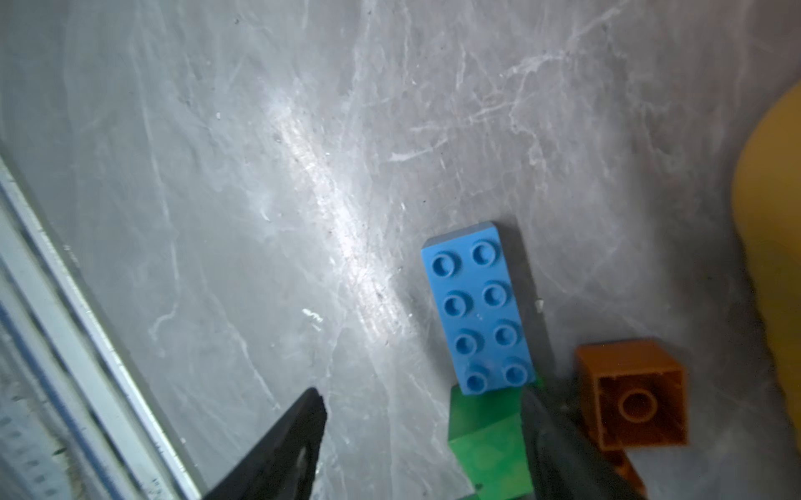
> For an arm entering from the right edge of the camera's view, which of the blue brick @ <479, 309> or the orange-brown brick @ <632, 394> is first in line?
The orange-brown brick
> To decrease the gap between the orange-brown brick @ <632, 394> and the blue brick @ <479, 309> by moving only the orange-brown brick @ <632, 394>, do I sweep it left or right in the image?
Left
